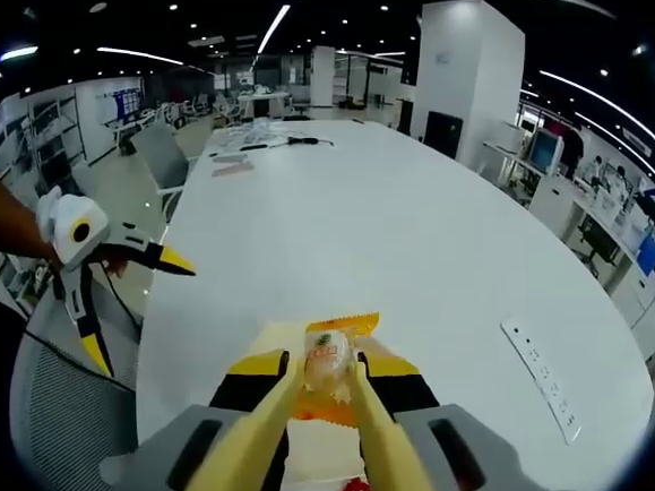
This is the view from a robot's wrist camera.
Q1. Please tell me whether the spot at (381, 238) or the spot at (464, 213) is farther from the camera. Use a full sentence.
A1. As for the spot at (381, 238) and the spot at (464, 213), the farther away is the spot at (464, 213).

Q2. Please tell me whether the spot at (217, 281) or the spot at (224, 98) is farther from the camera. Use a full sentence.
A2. As for the spot at (217, 281) and the spot at (224, 98), the farther away is the spot at (224, 98).

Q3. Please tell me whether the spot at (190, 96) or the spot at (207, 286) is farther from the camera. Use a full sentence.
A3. As for the spot at (190, 96) and the spot at (207, 286), the farther away is the spot at (190, 96).

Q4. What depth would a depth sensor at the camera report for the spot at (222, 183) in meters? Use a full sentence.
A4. The distance between the camera and the spot at (222, 183) comes out to 0.674 m.

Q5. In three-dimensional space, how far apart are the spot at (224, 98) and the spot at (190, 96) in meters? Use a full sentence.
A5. The direct distance between the spot at (224, 98) and the spot at (190, 96) works out to 1.102 m.

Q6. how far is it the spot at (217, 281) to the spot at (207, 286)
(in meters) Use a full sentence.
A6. The distance from the spot at (217, 281) to the spot at (207, 286) is 0.021 m.

